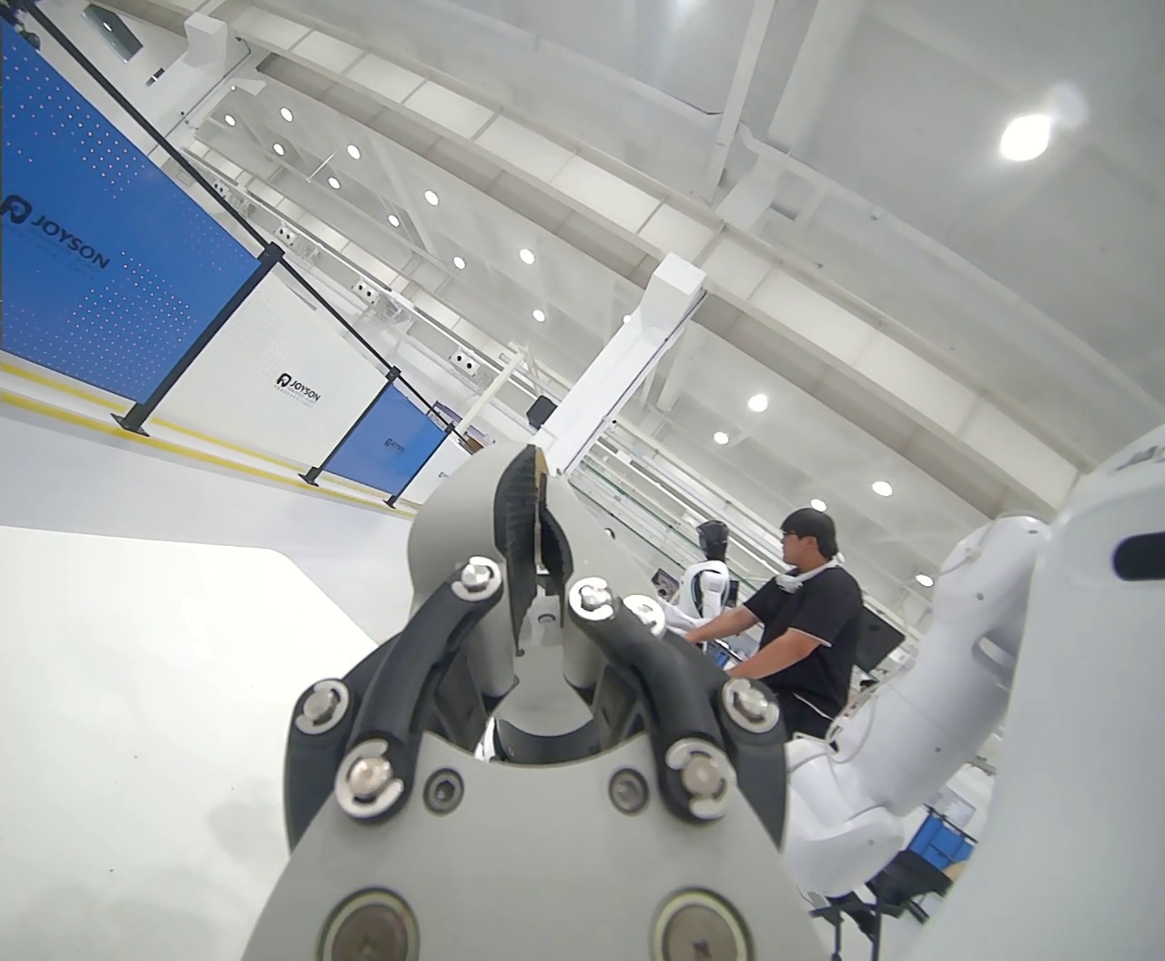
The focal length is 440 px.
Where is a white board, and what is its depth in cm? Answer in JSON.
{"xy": [299, 400], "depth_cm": 284.8}
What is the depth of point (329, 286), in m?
6.054
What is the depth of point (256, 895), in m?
0.259
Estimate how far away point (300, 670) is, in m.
0.489
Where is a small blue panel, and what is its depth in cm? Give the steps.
Location: (393, 448)
Opposite edges: (358, 483), (418, 408)
Apparent size = sqrt((418 - 358)^2 + (483 - 408)^2) = 96 px
Actual size: about 88.4 cm
Distance from the camera = focal length * actual size / apparent size = 440 * 88.4 / 96 = 405.2 cm
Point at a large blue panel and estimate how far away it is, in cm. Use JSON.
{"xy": [92, 272], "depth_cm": 151.1}
